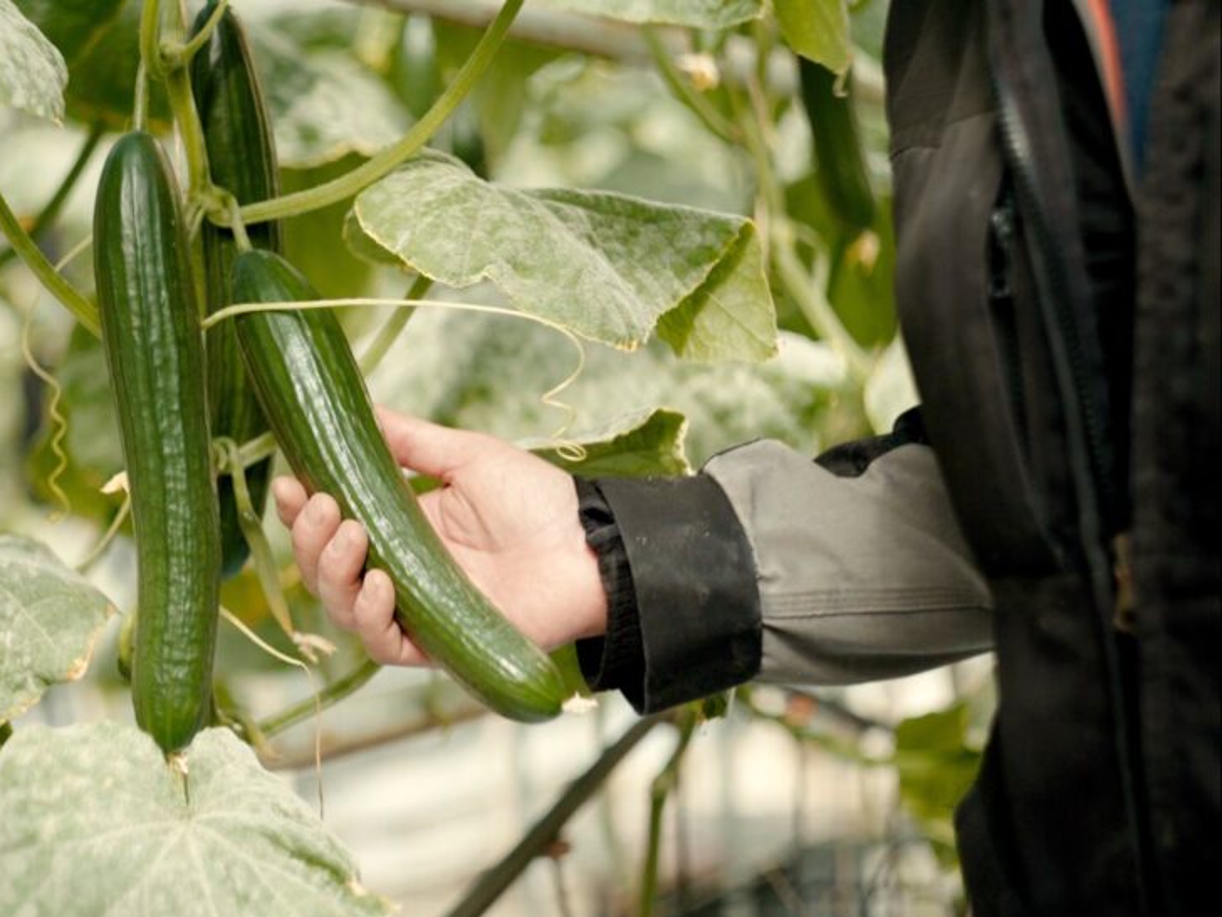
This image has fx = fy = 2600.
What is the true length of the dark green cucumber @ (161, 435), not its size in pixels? 0.26 m.
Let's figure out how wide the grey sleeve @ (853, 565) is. 0.14 m.
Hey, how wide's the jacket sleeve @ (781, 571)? 0.12 m.
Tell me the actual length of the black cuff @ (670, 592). 0.11 m.
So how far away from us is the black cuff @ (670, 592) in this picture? 1.24 m.
